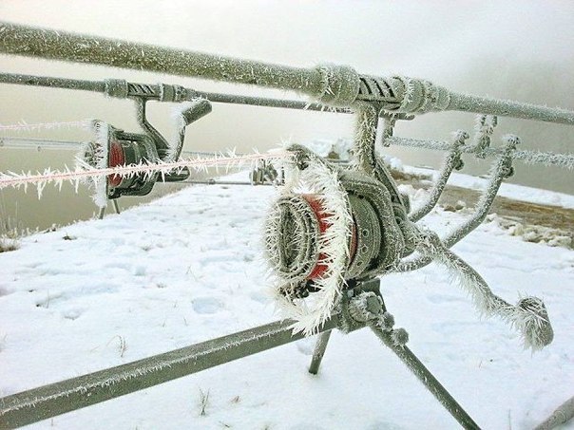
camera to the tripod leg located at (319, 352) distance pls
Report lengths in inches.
Maybe 20.4 in.

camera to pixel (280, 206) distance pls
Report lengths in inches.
Maybe 14.2 in.

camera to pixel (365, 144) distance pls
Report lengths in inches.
Maybe 14.8 in.

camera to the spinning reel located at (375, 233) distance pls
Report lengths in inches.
Maybe 13.9 in.

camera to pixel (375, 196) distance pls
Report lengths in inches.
Maybe 14.2 in.

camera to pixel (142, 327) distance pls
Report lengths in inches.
Maybe 23.7 in.

